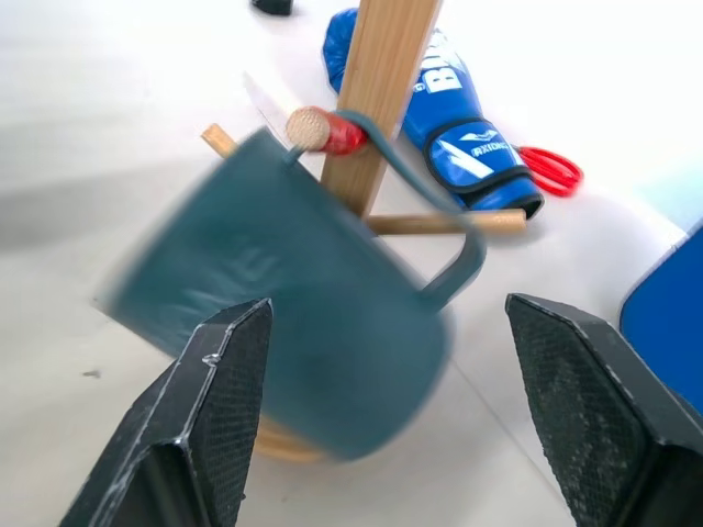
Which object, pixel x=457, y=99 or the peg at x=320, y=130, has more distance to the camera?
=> Pixel x=457, y=99
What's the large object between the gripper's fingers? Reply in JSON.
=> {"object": "mug"}
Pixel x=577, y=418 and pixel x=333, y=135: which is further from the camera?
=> Pixel x=333, y=135
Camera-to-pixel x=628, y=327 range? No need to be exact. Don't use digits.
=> Twenty-nine centimetres
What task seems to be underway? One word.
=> Hanging
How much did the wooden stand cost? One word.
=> Unknown
